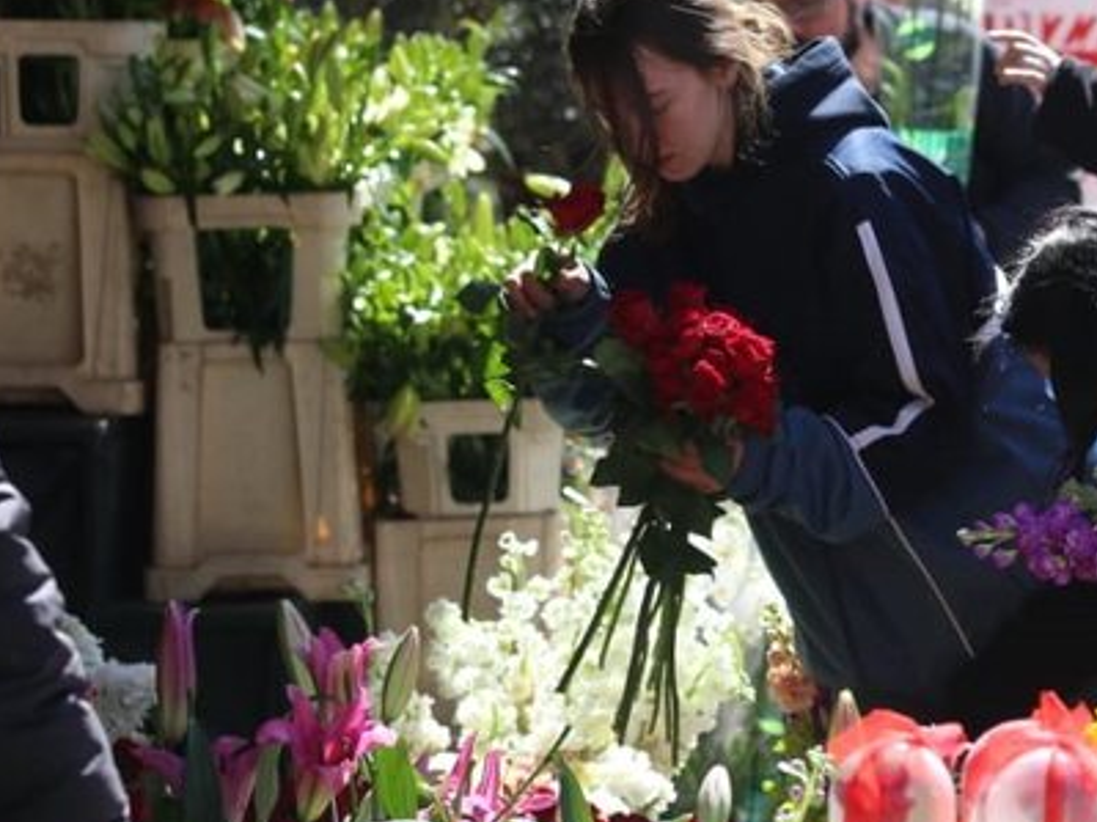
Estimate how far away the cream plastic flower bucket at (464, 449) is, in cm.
651.6
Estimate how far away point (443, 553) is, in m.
6.602
